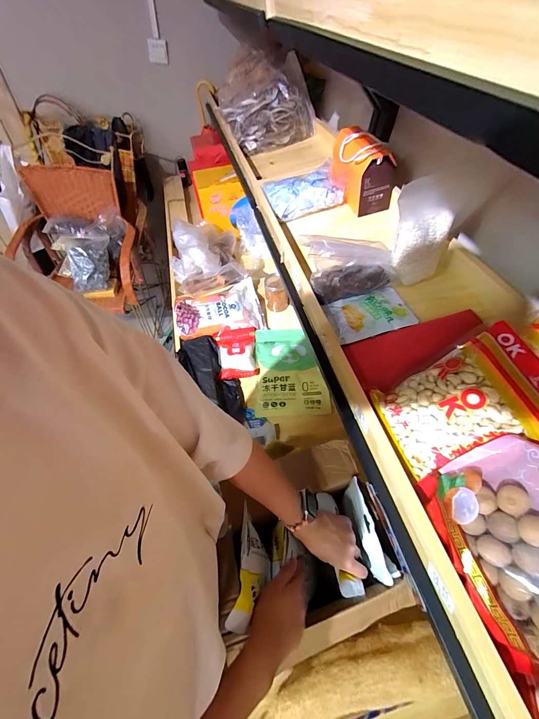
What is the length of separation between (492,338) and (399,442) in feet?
0.590

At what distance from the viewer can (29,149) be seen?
1520 millimetres

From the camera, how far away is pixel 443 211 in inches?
20.89

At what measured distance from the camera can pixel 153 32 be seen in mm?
1504

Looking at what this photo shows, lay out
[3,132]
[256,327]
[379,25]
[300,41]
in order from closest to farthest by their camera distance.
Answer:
[379,25]
[300,41]
[256,327]
[3,132]

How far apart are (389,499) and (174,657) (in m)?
0.290

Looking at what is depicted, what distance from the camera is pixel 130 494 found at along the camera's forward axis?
0.226 metres

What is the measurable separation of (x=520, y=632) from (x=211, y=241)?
131.2 cm

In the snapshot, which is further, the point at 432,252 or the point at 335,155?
the point at 335,155

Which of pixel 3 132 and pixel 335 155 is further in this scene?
pixel 3 132

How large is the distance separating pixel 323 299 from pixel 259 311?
1.759 feet

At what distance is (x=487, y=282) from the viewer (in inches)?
22.07

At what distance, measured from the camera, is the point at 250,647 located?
357 mm

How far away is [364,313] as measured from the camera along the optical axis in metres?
0.557

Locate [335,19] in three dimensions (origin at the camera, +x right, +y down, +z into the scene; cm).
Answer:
(8.8, -45.0, 39.3)

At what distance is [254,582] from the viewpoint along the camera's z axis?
0.425m

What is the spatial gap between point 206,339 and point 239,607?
2.513 feet

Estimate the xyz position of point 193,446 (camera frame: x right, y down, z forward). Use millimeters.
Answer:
(-86, 98, 334)

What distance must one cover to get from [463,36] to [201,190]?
118.7cm

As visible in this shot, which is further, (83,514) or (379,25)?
(379,25)

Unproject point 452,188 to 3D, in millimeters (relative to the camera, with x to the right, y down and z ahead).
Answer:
(307, -286, 499)

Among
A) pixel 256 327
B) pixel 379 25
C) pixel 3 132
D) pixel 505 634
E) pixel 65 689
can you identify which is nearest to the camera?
pixel 65 689

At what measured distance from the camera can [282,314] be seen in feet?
3.680
